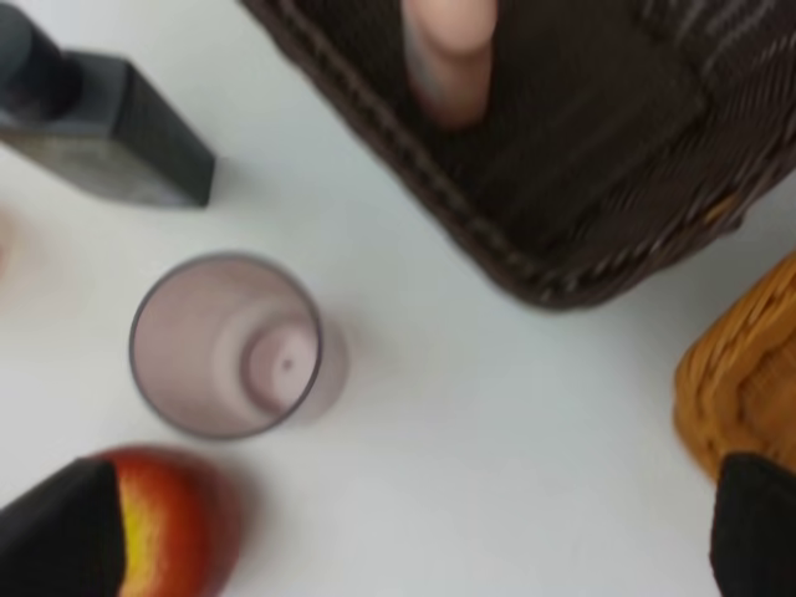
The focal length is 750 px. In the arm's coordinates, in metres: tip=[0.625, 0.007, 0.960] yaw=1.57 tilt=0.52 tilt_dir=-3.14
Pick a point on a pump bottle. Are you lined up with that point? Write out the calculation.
Pump bottle: at (106, 131)
Spot straight below the gripper: (408, 432)
Offset right in the picture ≈ -0.109 m
Offset up in the picture ≈ 0.112 m
Picture right, in the arm's axes = (cos(yaw), sin(yaw)) = (cos(1.57), sin(1.57)) = (0.001, 1.000)
Picture up, in the arm's axes = (-sin(yaw), cos(yaw)) = (-1.000, 0.001)
Move = offset right * picture right + offset up * picture up = -0.109 * (0.001, 1.000) + 0.112 * (-1.000, 0.001) = (-0.112, -0.109) m
Target = tip + move = (0.625, 0.007) + (-0.112, -0.109) = (0.513, -0.102) m
Distance to move = sqrt((-0.112)^2 + (-0.109)^2) = 0.156 m
Lined up (within 0.02 m)? 0.156 >= 0.02, so no
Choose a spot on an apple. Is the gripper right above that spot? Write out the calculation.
Apple: at (168, 524)
Spot straight below the gripper: (408, 432)
Offset right in the picture ≈ -0.093 m
Offset up in the picture ≈ -0.032 m
Picture right, in the arm's axes = (cos(yaw), sin(yaw)) = (cos(1.57), sin(1.57)) = (0.001, 1.000)
Picture up, in the arm's axes = (-sin(yaw), cos(yaw)) = (-1.000, 0.001)
Move = offset right * picture right + offset up * picture up = -0.093 * (0.001, 1.000) + (-0.032) * (-1.000, 0.001) = (0.032, -0.093) m
Target = tip + move = (0.625, 0.007) + (0.032, -0.093) = (0.657, -0.086) m
Distance to move = sqrt(0.032^2 + (-0.093)^2) = 0.098 m
Lined up (within 0.02 m)? 0.098 >= 0.02, so no
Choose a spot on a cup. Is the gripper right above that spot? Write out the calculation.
Cup: at (225, 347)
Spot straight below the gripper: (408, 432)
Offset right in the picture ≈ -0.083 m
Offset up in the picture ≈ 0.039 m
Picture right, in the arm's axes = (cos(yaw), sin(yaw)) = (cos(1.57), sin(1.57)) = (0.001, 1.000)
Picture up, in the arm's axes = (-sin(yaw), cos(yaw)) = (-1.000, 0.001)
Move = offset right * picture right + offset up * picture up = -0.083 * (0.001, 1.000) + 0.039 * (-1.000, 0.001) = (-0.039, -0.083) m
Target = tip + move = (0.625, 0.007) + (-0.039, -0.083) = (0.586, -0.076) m
Distance to move = sqrt((-0.039)^2 + (-0.083)^2) = 0.092 m
Lined up (within 0.02 m)? 0.092 >= 0.02, so no
